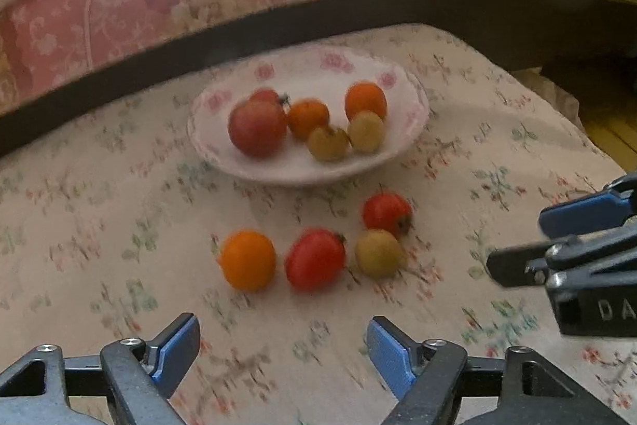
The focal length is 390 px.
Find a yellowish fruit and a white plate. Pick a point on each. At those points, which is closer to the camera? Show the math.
Yellowish fruit: pixel (379, 251), depth ~ 20.4 cm
White plate: pixel (411, 104), depth ~ 26.9 cm
Depths: 20.4 < 26.9
Closer to the camera: yellowish fruit
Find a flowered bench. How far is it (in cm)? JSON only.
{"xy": [43, 215], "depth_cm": 28.4}
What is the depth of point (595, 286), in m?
0.086
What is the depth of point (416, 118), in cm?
25.2
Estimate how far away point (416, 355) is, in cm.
10.4
